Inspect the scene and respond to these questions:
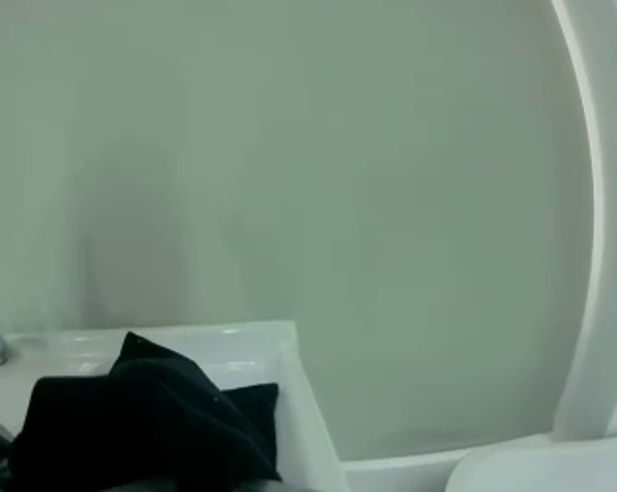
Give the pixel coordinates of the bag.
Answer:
[138,407]

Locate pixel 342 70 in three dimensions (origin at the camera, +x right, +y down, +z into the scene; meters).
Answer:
(0.081, -0.341, 0.587)

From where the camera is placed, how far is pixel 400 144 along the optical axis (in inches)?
23.84

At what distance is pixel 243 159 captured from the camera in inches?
21.76

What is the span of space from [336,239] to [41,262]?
2.063 ft

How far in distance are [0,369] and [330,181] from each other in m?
0.674

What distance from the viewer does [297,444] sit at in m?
0.209

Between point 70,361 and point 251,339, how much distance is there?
29.2 cm

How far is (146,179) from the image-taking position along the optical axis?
51.9 cm

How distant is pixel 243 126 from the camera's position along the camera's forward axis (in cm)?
55.3

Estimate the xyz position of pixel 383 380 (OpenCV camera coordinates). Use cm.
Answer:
(17.2, 27.4, 60.4)

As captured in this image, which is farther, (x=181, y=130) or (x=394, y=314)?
(x=394, y=314)

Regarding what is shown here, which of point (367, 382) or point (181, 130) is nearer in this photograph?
point (181, 130)

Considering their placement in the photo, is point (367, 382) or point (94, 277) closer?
point (94, 277)

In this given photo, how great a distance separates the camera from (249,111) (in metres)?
0.556

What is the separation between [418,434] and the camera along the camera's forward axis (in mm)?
625

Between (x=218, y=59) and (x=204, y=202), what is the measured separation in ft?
0.956

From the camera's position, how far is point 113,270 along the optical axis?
0.502m
